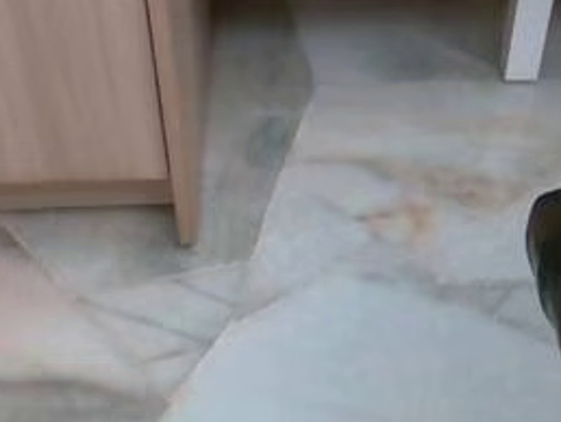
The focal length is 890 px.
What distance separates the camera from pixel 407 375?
2.468ft

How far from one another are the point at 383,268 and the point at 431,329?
0.261ft

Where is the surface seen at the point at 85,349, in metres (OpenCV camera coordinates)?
(-0.173, 0.122, 0.768)

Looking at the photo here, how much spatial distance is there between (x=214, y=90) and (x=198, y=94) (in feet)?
0.490

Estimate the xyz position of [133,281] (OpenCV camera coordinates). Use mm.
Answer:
(-140, 67, 825)

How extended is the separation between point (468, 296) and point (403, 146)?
21.5 cm

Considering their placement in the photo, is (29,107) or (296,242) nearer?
(29,107)

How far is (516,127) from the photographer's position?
990 mm

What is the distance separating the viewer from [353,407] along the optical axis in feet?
2.393

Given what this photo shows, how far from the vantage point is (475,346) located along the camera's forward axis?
77.3 cm

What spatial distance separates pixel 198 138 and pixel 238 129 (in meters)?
0.116

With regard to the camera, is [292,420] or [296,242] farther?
[296,242]

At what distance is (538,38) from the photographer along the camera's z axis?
99.9 centimetres

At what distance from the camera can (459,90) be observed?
103.9cm

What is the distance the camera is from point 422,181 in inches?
36.47

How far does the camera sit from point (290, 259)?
33.27 inches

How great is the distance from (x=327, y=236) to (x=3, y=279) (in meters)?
0.316

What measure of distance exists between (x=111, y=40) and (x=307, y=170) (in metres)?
0.312

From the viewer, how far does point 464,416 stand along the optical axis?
2.375 feet

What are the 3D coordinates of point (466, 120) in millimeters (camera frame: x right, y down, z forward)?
(204, -101, 998)
